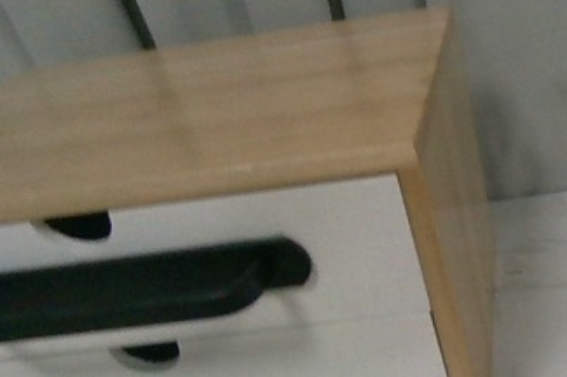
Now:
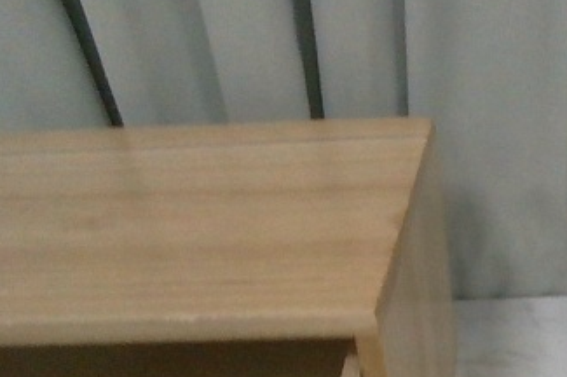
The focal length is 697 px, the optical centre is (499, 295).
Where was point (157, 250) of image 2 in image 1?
[208, 127]
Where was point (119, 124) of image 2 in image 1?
[154, 47]
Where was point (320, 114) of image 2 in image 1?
[341, 16]
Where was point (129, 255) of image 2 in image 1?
[184, 133]
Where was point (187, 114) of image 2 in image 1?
[217, 33]
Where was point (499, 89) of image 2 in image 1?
out of view
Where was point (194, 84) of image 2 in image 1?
[220, 2]
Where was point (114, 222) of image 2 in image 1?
[165, 115]
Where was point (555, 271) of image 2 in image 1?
out of view
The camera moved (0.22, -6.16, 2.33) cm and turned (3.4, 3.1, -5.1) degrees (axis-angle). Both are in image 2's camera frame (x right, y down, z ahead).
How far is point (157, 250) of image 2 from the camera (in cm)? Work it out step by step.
In image 1: (208, 127)
Lens distortion: small
With the camera's turn undone = (208, 127) rotated by (-3.4, -3.1, 5.1) degrees = (182, 140)
Parallax in y = 140 - 250 = -110 px
Pixels from centre = 140 - 295 = -155 px
Depth = (focal length · move down - pixels from centre · move ahead) / parallax = (697 · (-6.16) - (-155) · 2.33) / (-110) = (-4293.52 - (-361.15)) / (-110) = -3932.37 / (-110) = 35.7 cm
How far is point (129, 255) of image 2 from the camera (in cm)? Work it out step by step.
In image 1: (184, 133)
Lens distortion: small
With the camera's turn undone = (184, 133) rotated by (-3.4, -3.1, 5.1) degrees = (156, 143)
Parallax in y = 143 - 255 = -112 px
Pixels from centre = 143 - 295 = -152 px
Depth = (focal length · move down - pixels from centre · move ahead) / parallax = (697 · (-6.16) - (-152) · 2.33) / (-112) = (-4293.52 - (-354.16)) / (-112) = -3939.36 / (-112) = 35.2 cm
